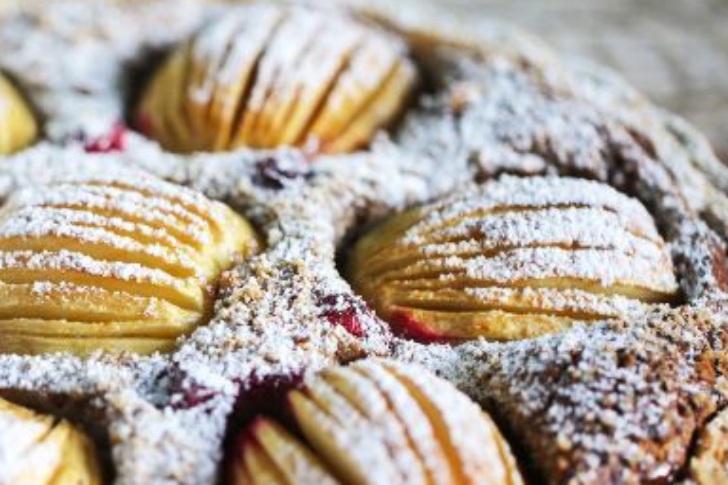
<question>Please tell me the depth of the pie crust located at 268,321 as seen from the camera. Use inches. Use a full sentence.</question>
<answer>The range from the camera to the pie crust located at 268,321 is 20.1 in.</answer>
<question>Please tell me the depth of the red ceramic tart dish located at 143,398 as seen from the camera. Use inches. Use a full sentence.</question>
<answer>The range from the camera to the red ceramic tart dish located at 143,398 is 19.6 in.</answer>
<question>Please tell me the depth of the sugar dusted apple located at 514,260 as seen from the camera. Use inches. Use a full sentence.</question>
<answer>The range from the camera to the sugar dusted apple located at 514,260 is 20.5 in.</answer>
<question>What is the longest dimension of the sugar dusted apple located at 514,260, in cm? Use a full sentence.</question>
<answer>The estimated length of the sugar dusted apple located at 514,260 is 6.8 cm.</answer>
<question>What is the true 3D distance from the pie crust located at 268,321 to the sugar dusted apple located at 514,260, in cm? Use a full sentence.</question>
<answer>A straight line from the pie crust located at 268,321 to the sugar dusted apple located at 514,260 would be 5.5 cm long.</answer>
